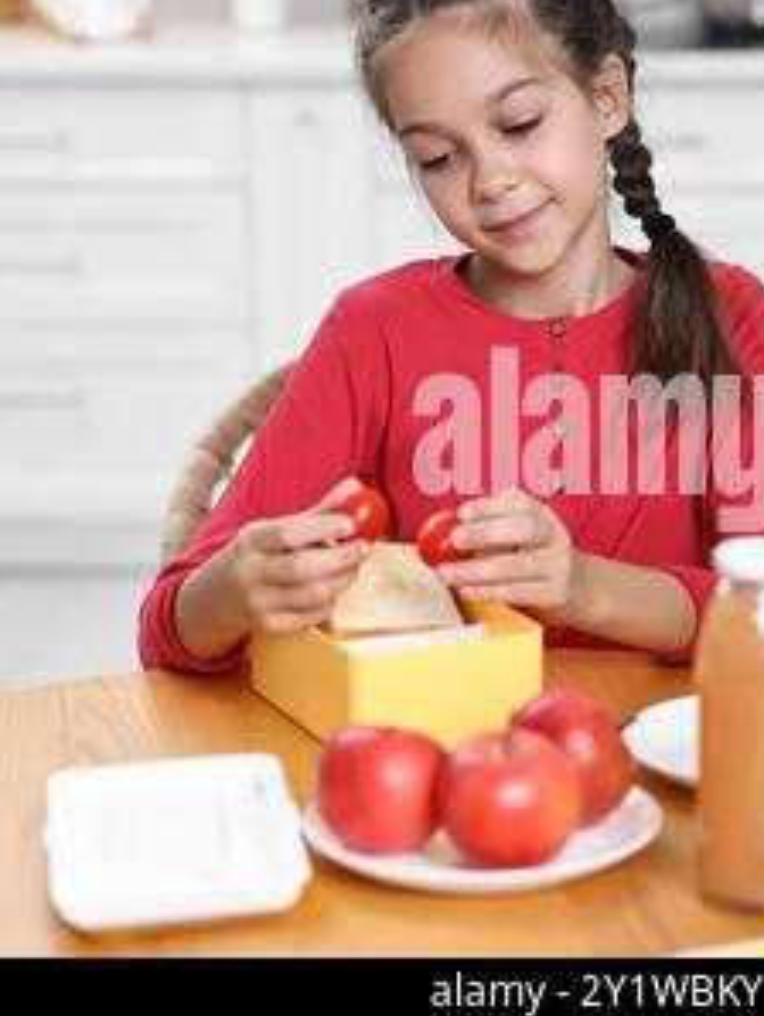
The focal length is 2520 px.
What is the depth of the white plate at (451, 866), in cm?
133.1
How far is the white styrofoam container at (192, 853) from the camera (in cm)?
136.8
